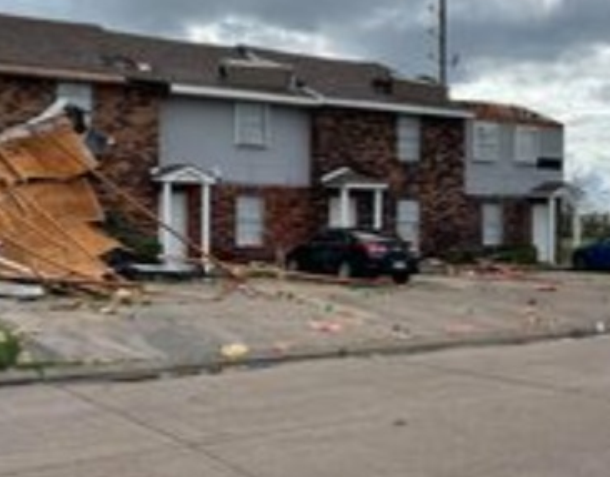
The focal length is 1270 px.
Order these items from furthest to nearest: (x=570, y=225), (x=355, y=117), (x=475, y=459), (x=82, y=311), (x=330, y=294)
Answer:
(x=570, y=225), (x=355, y=117), (x=330, y=294), (x=82, y=311), (x=475, y=459)

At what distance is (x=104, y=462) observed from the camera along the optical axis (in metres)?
9.27

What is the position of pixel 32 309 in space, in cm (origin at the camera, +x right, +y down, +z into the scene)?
(-448, 116, 2131)

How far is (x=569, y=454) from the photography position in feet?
31.3

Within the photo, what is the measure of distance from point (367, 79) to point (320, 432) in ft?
111

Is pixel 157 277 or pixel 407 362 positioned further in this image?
pixel 157 277

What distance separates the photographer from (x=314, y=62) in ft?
144

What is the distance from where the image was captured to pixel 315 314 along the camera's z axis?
21972 millimetres

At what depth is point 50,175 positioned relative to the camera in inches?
1157

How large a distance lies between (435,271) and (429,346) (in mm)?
18994

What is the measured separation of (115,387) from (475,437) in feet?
16.7

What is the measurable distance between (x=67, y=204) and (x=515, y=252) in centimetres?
1994

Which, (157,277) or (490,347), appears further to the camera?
(157,277)

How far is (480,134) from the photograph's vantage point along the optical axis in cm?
4472

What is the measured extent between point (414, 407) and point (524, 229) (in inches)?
1359

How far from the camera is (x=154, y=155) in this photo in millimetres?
35625

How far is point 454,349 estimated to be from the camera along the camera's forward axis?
18.5 meters

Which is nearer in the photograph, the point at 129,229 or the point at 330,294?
the point at 330,294

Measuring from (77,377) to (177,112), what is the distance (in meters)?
22.1

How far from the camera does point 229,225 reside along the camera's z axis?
122 ft

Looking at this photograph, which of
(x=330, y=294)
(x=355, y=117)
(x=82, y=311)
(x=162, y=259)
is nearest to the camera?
(x=82, y=311)

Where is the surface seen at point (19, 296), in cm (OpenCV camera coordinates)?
(-514, 103, 2332)

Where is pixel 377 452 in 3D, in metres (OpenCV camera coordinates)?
(0.55, 1.62, 9.63)
